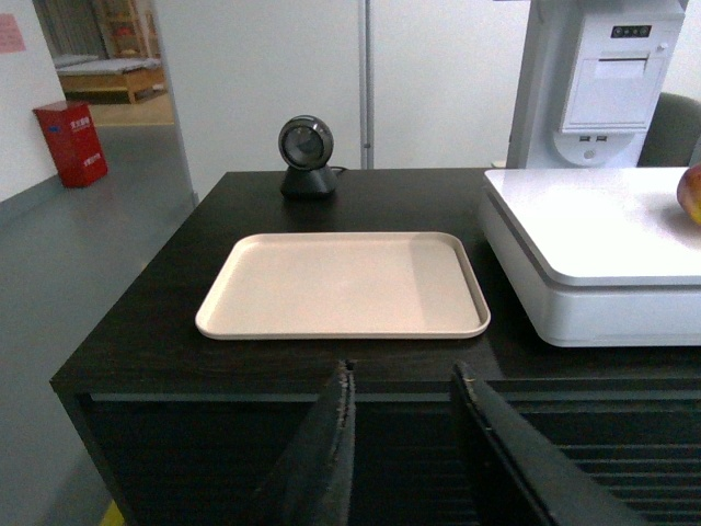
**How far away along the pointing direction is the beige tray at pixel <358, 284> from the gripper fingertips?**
About 368 millimeters along the axis.

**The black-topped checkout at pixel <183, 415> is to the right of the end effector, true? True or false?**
False

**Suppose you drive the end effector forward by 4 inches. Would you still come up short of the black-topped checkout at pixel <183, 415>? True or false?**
True

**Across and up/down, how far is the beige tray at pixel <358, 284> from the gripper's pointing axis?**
Shift 8 millimeters left and 208 millimeters down.

